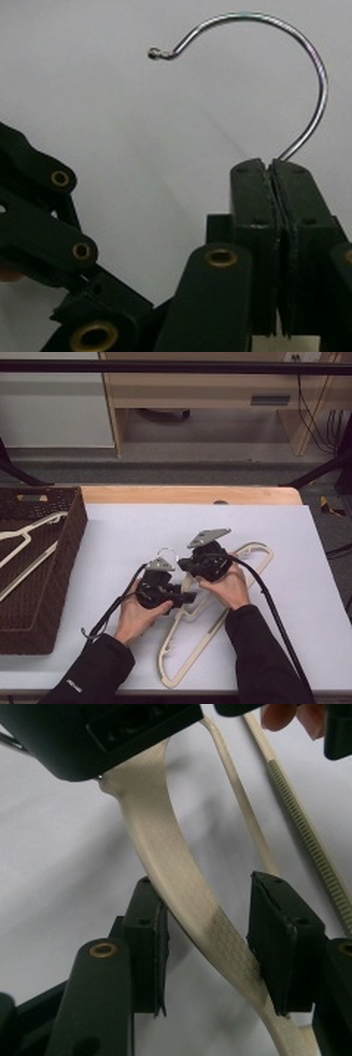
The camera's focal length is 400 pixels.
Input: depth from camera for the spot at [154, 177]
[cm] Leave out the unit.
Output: 17.7
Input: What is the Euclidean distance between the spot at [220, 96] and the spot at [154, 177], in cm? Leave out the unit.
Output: 5.4
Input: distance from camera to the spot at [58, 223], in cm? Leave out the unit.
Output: 11.5
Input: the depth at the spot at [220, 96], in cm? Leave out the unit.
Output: 19.5
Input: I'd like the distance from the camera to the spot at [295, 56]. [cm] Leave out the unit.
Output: 20.2
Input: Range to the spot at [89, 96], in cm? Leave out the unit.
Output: 20.7
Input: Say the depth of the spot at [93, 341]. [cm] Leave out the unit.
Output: 5.7
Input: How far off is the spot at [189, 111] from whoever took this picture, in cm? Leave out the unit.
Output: 19.4
